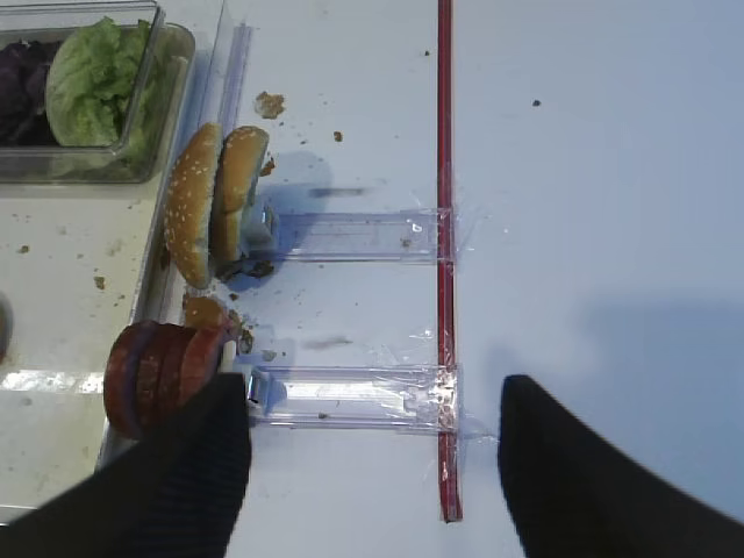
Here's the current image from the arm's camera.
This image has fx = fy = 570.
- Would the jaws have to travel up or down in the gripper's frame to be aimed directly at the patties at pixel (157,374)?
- down
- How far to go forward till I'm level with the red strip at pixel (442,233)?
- 10.3 inches
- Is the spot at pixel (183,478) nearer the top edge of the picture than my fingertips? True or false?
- false
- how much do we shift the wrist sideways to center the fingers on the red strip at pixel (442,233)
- 1.8 inches to the right
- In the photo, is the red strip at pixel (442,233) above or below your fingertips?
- above
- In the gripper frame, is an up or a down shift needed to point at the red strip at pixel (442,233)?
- down
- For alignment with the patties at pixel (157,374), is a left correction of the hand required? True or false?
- true
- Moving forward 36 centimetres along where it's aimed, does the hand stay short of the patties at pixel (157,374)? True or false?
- false
